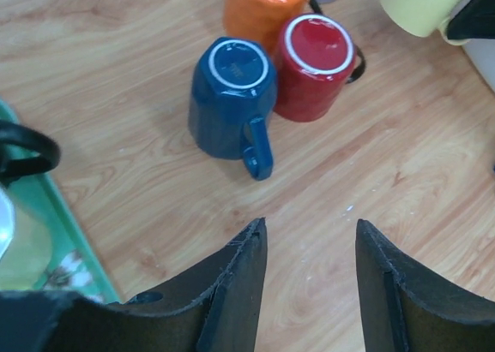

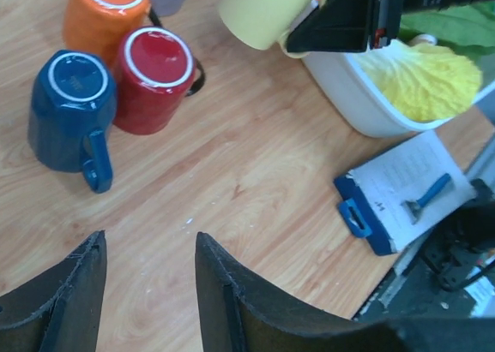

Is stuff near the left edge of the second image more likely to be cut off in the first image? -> no
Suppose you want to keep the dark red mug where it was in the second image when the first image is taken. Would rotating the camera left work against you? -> yes
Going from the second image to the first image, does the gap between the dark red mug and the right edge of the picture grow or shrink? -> shrink
